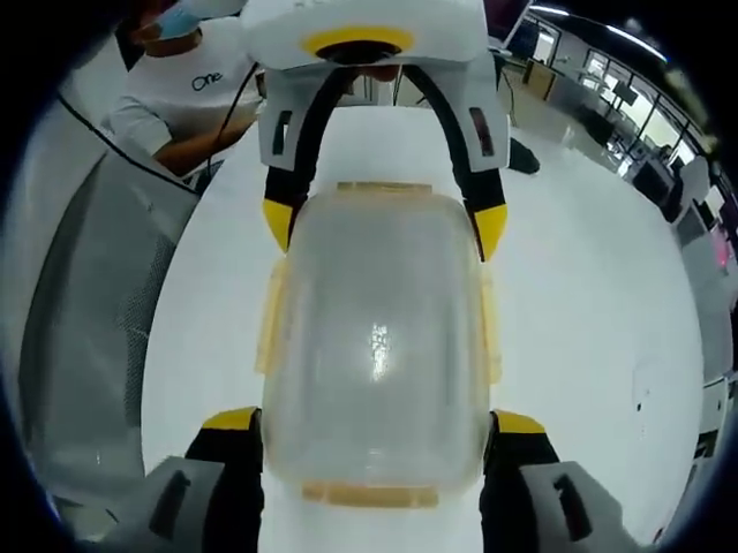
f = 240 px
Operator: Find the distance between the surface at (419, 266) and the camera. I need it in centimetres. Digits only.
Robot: 12.2
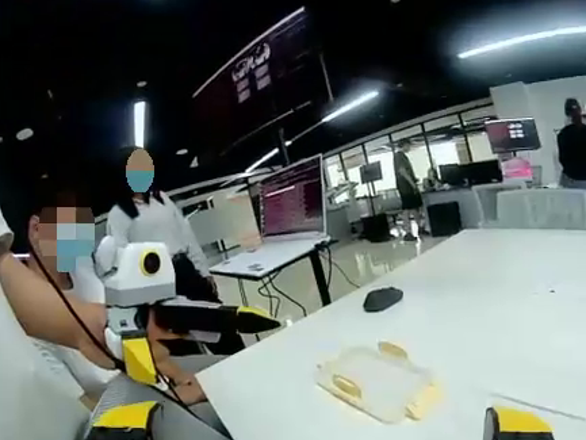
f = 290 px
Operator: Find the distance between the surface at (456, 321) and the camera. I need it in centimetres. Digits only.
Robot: 42.8
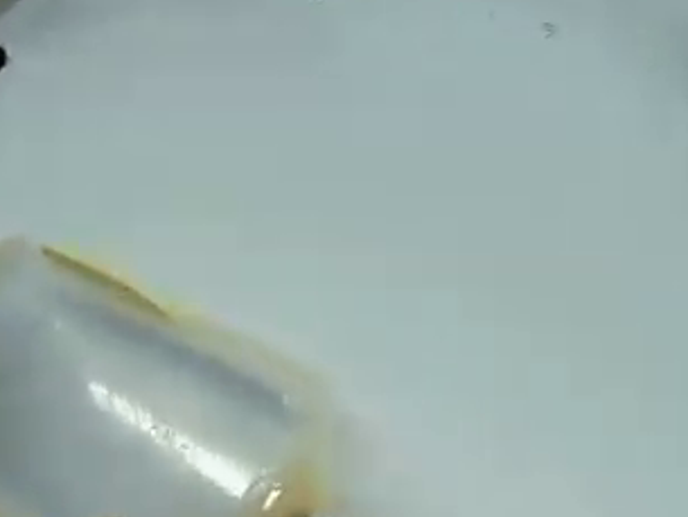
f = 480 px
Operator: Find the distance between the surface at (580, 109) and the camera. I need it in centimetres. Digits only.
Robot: 30.0
